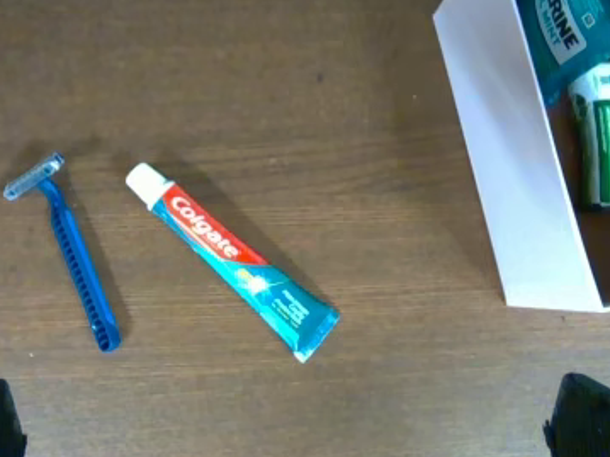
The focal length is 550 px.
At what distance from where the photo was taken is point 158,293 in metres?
0.321

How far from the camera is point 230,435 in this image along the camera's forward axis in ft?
1.036

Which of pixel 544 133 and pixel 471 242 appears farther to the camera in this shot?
pixel 471 242

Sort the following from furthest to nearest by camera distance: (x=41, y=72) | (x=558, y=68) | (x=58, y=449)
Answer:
(x=41, y=72) > (x=58, y=449) > (x=558, y=68)

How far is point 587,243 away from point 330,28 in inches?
8.21

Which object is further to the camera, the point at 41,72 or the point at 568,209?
the point at 41,72

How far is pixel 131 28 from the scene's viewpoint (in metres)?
0.337

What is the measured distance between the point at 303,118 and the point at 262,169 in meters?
0.041

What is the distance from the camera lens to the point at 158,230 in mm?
325

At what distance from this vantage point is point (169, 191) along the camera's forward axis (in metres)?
0.307

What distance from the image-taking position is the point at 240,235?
0.328m

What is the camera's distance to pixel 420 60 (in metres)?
0.349

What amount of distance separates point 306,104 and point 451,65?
9.3cm

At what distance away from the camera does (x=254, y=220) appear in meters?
0.330

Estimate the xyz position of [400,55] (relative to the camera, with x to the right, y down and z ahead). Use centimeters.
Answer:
(6.0, -11.0, 34.9)

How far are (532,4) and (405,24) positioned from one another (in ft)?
0.294

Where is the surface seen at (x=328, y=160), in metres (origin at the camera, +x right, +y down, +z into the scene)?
(0.014, -0.042, 0.338)

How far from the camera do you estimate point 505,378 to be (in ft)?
1.088

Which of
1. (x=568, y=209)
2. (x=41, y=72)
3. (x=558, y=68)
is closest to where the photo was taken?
(x=568, y=209)

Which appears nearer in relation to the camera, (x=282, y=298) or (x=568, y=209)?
(x=568, y=209)

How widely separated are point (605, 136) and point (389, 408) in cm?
20.1

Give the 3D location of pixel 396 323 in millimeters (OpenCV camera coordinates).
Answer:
(54, 56, 330)

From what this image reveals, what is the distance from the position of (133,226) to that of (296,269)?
10.0cm
